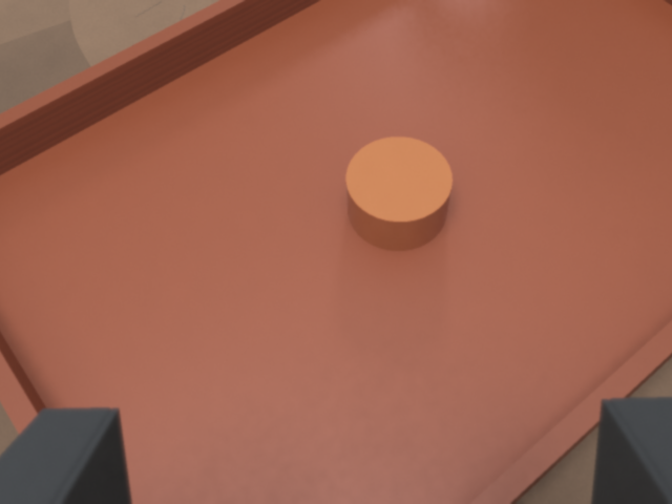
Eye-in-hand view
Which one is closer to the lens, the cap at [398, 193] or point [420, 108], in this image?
the cap at [398, 193]

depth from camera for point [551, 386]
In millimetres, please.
201 millimetres

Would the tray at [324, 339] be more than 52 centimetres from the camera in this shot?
no

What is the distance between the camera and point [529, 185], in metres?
0.238 metres

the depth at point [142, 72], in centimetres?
25.7 centimetres

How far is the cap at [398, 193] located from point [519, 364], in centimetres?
6.2 centimetres

